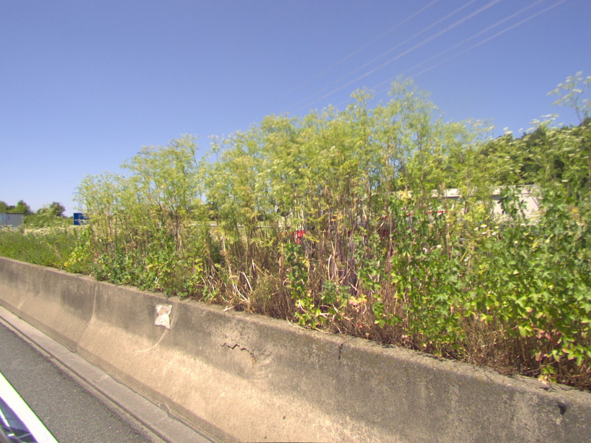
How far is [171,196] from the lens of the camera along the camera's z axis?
480cm

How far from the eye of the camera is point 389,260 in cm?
336

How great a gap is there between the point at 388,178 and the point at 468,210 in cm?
123

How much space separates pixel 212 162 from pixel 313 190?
1.17 meters

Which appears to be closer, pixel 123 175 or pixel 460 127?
pixel 460 127

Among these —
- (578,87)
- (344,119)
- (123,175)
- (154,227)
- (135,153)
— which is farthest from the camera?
(123,175)

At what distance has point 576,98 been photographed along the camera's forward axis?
89.5 inches

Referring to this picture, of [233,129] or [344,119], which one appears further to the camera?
[233,129]

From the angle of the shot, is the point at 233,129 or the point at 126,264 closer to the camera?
the point at 233,129

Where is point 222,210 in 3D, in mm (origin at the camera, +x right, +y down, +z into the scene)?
(-648, -97, 3265)

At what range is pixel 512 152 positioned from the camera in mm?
2262

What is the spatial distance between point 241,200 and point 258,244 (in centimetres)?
40

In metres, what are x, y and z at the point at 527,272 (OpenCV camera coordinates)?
(1.65, 0.35, 2.67)

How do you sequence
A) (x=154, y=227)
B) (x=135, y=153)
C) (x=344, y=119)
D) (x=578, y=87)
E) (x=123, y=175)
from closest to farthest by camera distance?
1. (x=578, y=87)
2. (x=344, y=119)
3. (x=135, y=153)
4. (x=154, y=227)
5. (x=123, y=175)

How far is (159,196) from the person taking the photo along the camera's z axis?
4.65 metres

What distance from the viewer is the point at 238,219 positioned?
313 centimetres

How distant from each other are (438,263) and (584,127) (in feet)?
4.58

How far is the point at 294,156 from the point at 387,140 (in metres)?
0.86

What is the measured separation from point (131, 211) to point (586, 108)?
490 cm

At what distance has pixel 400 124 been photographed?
9.53 feet

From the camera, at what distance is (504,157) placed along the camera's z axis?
242 centimetres

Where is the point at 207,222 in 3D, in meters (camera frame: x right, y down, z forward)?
(-0.83, 0.01, 3.45)

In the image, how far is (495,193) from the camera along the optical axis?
2.41 metres
